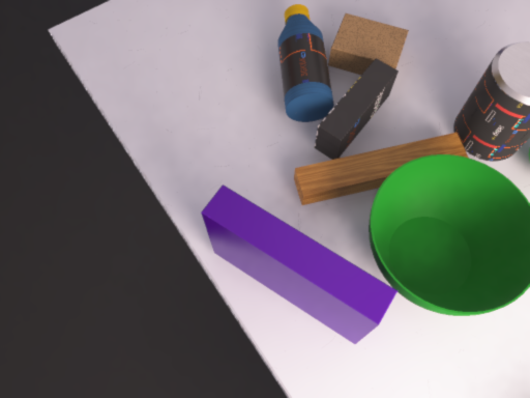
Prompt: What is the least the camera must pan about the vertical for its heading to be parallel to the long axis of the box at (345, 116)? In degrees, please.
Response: Approx. 38 degrees

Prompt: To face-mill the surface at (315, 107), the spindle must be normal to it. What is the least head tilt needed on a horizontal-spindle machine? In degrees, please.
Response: Approx. 0 degrees

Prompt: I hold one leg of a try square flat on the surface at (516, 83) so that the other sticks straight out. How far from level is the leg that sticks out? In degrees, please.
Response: Approx. 90 degrees

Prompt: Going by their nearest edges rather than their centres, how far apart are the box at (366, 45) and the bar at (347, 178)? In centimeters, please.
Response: Approx. 9 cm

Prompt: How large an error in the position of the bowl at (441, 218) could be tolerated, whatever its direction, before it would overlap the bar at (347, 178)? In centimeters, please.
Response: Approx. 2 cm

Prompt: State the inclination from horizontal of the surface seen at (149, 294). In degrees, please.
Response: Approx. 0 degrees

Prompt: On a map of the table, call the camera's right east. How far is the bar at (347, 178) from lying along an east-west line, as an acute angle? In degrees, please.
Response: Approx. 14 degrees

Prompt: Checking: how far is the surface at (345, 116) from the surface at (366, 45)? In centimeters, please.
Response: Approx. 11 cm

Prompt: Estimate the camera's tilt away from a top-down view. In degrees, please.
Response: Approx. 24 degrees

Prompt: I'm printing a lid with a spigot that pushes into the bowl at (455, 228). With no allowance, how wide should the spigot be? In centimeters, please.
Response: Approx. 14 cm

